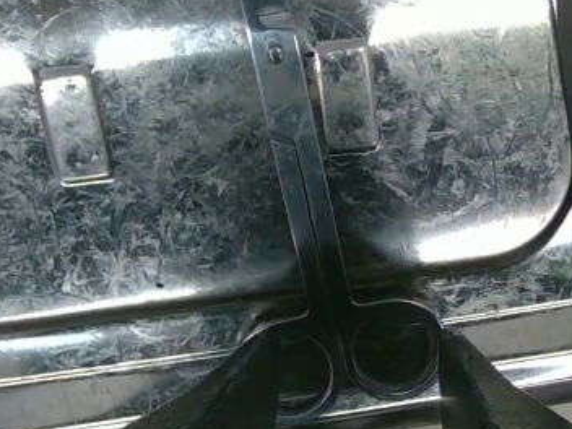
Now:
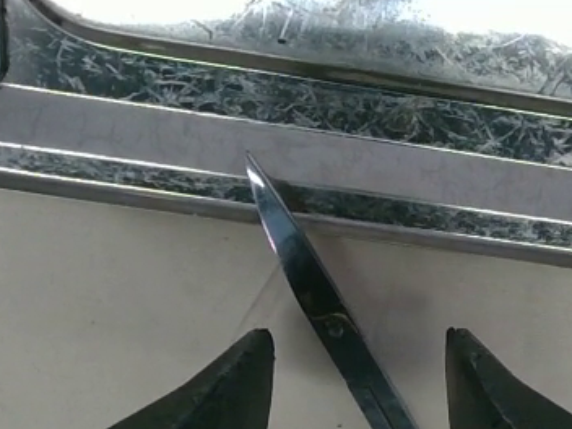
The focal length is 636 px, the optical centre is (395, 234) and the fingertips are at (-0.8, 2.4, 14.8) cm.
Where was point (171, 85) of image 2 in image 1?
[66, 351]
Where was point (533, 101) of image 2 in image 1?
[415, 271]
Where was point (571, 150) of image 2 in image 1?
[464, 301]
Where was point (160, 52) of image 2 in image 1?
[44, 327]
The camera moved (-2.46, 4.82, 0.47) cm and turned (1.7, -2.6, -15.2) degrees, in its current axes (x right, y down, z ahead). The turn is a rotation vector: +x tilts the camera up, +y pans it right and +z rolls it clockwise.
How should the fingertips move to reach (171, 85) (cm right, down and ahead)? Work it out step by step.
Match in image 1: (66, 351)
Lens distortion: small
Without the rotation = (66, 351) rotated by (-1.7, 2.6, 15.2) degrees = (79, 282)
Shift in y = 282 - 85 = 197 px
Pixels from centre = 282 - 234 = 48 px
Depth = (focal length * move down - pixels from centre * move ahead) / shift = (636 * 4.82 - 48 * 0.47) / 197 = (3065.52 - 22.56) / 197 = 3042.96 / 197 = 15.4 cm
Right of the camera = (x - centre x) * depth / focal length = (171 - 395) * 15.4 / 636 = -5.4 cm
Down from the camera = (y - centre y) * depth / focal length = (85 - 234) * 15.4 / 636 = -3.6 cm
From the fingertips = (right, down, depth) - fingertips = (-5.4, -3.6, 15.4) - (-0.8, 2.4, 14.8) = (-4.6, -6.0, 0.6) cm
Would the fingertips close on that exact spot? no
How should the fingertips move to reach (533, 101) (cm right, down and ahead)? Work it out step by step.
Match in image 1: (415, 271)
Lens distortion: small
Without the rotation = (415, 271) rotated by (-1.7, 2.6, 15.2) degrees = (431, 298)
Shift in y = 298 - 101 = 197 px
Pixels from centre = 298 - 234 = 64 px
Depth = (focal length * move down - pixels from centre * move ahead) / shift = (636 * 4.82 - 64 * 0.47) / 197 = (3065.52 - 30.08) / 197 = 3035.44 / 197 = 15.4 cm
Right of the camera = (x - centre x) * depth / focal length = (533 - 395) * 15.4 / 636 = 3.3 cm
Down from the camera = (y - centre y) * depth / focal length = (101 - 234) * 15.4 / 636 = -3.2 cm
From the fingertips = (right, down, depth) - fingertips = (3.3, -3.2, 15.4) - (-0.8, 2.4, 14.8) = (4.1, -5.6, 0.6) cm
Would the fingertips close on that exact spot? no
